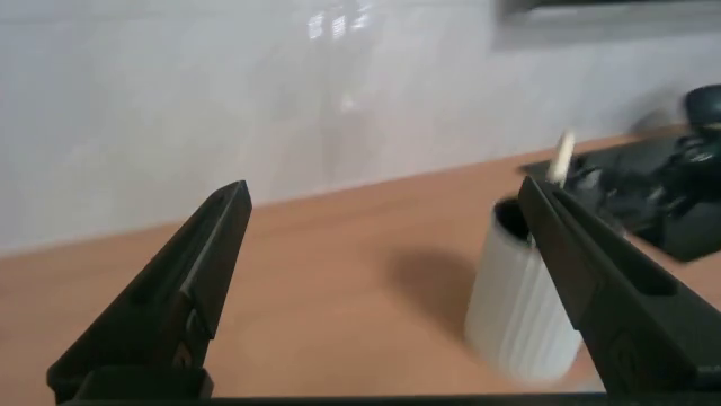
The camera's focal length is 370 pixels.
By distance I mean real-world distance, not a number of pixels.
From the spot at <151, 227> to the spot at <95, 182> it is 13.5cm.
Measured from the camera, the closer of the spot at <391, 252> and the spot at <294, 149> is the spot at <391, 252>.
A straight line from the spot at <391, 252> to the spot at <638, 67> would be 101.3cm long.
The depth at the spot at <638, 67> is 109.3cm.
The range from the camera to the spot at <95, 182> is 72.4cm.
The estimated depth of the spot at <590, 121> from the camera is 114.3cm.
